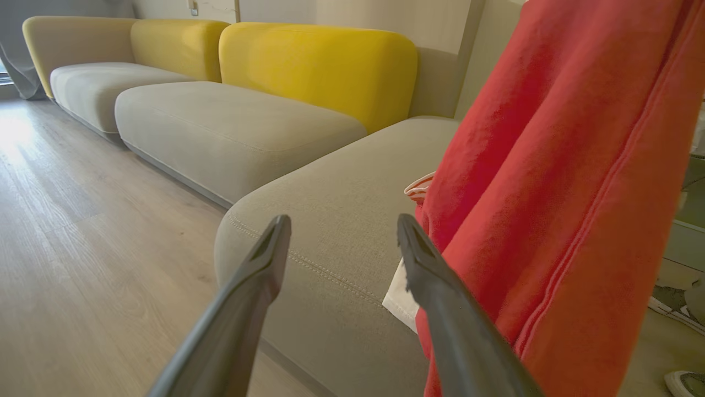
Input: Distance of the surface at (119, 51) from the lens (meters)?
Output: 2.067 m
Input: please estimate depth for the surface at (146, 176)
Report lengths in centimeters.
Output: 123.6 cm
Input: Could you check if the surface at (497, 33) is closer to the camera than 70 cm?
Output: no
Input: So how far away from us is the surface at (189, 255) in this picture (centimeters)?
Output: 83.5 cm
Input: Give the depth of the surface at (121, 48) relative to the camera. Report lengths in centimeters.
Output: 207.0 cm
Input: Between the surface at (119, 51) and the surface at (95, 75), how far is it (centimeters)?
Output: 87.3 cm
